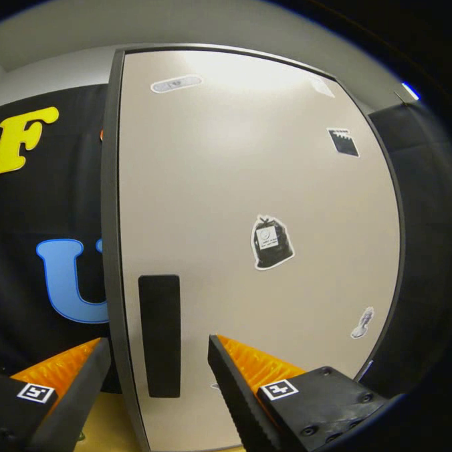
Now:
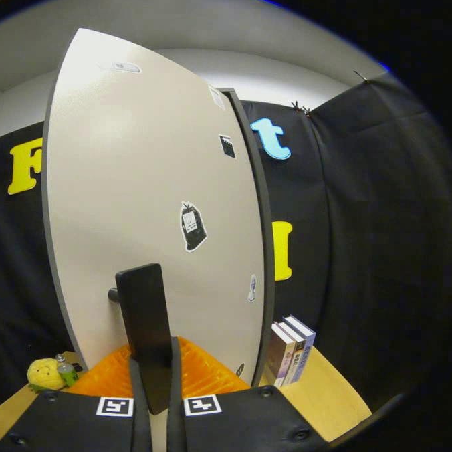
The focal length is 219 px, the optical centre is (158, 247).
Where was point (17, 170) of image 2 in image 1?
[4, 146]
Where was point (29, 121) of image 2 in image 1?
[31, 93]
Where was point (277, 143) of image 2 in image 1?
hidden
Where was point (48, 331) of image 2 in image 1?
[25, 356]
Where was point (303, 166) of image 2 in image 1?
hidden
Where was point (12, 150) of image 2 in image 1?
[3, 123]
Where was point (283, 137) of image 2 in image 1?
hidden
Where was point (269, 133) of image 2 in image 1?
hidden
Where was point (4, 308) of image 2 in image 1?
out of view
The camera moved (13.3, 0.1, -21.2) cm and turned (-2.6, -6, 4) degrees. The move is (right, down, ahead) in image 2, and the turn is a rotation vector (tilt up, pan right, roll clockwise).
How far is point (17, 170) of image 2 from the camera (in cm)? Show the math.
Match in image 1: (4, 146)
Lens distortion: too large to triangulate
Depth by eye ≈ 83.7 cm
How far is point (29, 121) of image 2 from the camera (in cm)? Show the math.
Match in image 1: (31, 93)
Lens distortion: too large to triangulate
Depth by eye ≈ 85.8 cm
